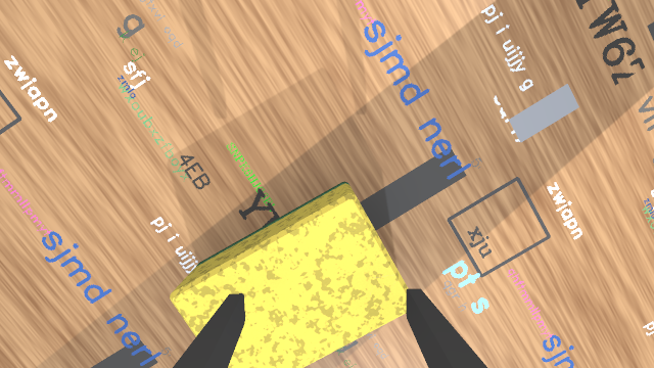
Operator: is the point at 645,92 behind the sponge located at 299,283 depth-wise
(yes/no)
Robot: Yes.
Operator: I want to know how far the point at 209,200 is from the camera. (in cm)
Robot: 17.7 cm, roughly.
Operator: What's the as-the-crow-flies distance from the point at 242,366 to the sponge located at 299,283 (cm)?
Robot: approx 4.7 cm
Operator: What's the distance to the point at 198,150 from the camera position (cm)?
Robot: It's about 17.3 cm away.
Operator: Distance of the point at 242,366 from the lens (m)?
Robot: Looks like 0.151 m.
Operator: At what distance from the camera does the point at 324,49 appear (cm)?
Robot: The depth is 16.6 cm.
